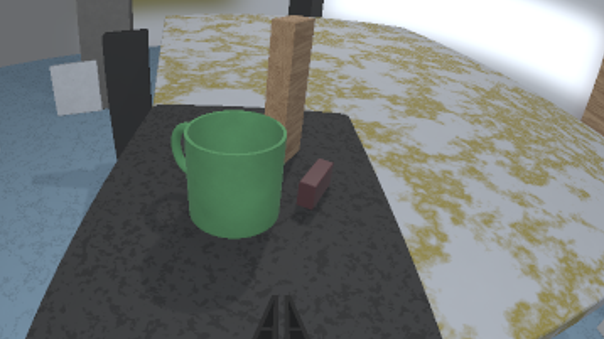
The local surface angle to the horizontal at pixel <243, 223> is 90°.
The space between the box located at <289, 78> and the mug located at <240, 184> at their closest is 5.0cm.
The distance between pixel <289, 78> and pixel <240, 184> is 14.1cm.
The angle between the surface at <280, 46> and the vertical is 0°.
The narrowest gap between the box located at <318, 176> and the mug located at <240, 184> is 1.9cm.
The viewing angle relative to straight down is 59°.
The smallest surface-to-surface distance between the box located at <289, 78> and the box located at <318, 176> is 4.4cm.
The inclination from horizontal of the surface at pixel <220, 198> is 90°.
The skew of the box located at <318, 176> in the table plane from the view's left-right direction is 67°.
